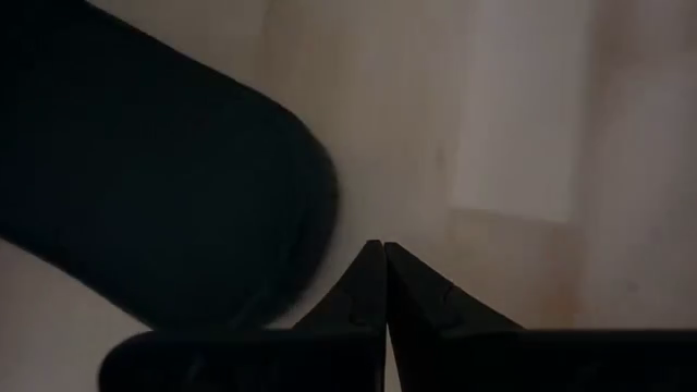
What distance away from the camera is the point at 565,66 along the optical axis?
0.439 ft

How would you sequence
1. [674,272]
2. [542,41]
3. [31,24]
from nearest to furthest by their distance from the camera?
[674,272] → [542,41] → [31,24]

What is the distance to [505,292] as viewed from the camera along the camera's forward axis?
123mm

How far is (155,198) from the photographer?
0.138 m

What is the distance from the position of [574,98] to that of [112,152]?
183 millimetres

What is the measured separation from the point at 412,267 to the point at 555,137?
85mm

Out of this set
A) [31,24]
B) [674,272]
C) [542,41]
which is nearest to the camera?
[674,272]

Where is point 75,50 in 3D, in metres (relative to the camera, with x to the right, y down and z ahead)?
(-0.122, -0.066, 0.155)

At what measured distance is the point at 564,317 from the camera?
0.118 metres

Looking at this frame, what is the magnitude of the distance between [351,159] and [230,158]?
0.156ft

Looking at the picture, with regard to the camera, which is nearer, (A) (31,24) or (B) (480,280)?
(B) (480,280)

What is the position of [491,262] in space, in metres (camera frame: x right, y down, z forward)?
(0.050, 0.023, 0.126)

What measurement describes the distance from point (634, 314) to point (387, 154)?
3.93 inches

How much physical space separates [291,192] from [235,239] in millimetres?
27

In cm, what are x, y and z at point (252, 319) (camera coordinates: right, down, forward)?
(-3.6, 4.4, 12.8)

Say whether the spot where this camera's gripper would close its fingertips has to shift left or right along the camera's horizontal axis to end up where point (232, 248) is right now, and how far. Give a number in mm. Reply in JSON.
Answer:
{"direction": "left", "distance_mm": 54}

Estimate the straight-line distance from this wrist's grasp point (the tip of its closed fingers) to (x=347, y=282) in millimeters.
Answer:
35

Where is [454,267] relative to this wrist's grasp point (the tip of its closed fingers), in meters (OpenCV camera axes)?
(0.027, 0.006, 0.018)

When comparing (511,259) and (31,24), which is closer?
(511,259)

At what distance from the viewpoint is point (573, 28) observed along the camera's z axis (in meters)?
0.136

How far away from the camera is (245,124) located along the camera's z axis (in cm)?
14.0

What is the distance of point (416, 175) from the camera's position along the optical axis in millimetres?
137

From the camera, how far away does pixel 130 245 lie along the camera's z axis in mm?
137

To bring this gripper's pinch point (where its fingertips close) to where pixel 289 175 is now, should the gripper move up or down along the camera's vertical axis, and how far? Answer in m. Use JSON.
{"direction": "up", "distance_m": 0.028}

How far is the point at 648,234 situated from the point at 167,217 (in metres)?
0.173

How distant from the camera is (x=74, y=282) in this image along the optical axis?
0.156m

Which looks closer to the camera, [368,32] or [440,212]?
[440,212]
